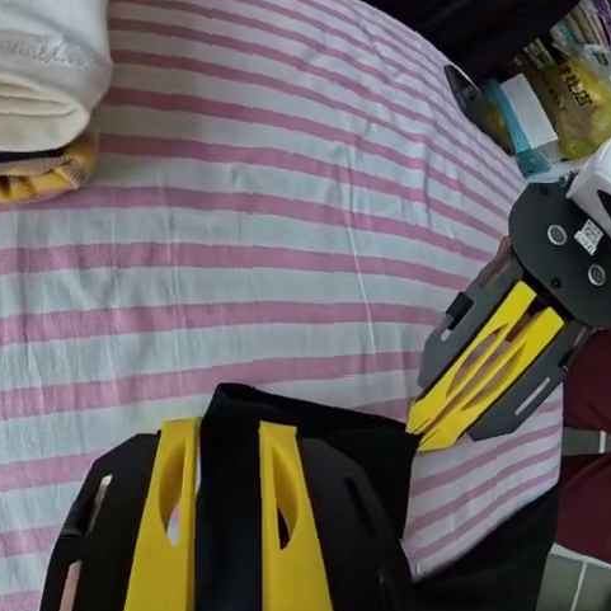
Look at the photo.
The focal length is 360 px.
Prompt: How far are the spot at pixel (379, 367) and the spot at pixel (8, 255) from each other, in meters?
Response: 0.298

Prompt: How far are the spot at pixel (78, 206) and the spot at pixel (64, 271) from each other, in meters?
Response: 0.046

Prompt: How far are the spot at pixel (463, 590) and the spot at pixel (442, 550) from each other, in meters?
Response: 0.086

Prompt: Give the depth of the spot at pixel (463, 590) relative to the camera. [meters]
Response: 0.359

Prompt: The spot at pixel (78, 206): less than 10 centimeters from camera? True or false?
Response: false

